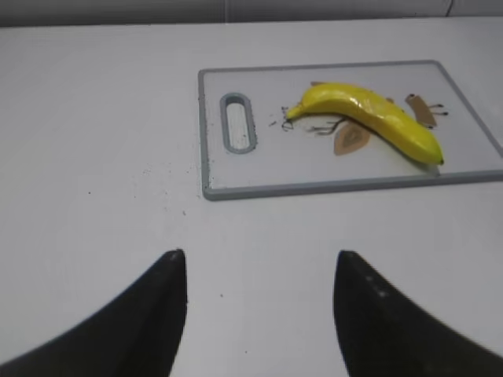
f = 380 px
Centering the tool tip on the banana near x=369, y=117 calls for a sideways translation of 13.7 centimetres to the right.
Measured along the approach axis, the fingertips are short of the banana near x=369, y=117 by 36.5 centimetres.
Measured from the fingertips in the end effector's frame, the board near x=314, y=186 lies 6.4 centimetres to the right, 8.7 centimetres down and 29.6 centimetres forward.
